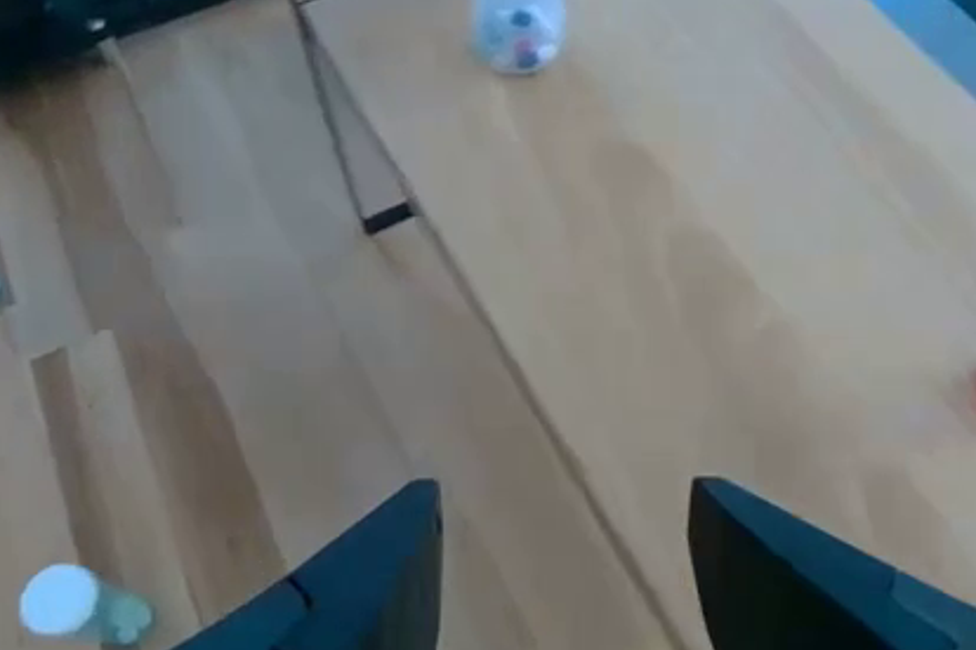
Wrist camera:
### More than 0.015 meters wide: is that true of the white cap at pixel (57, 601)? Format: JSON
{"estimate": true}

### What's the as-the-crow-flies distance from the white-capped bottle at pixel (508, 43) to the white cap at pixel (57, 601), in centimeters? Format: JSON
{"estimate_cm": 26.9}

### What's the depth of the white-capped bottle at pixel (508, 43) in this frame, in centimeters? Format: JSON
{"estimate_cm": 27.5}

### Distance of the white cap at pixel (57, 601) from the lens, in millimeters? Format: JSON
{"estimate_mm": 289}

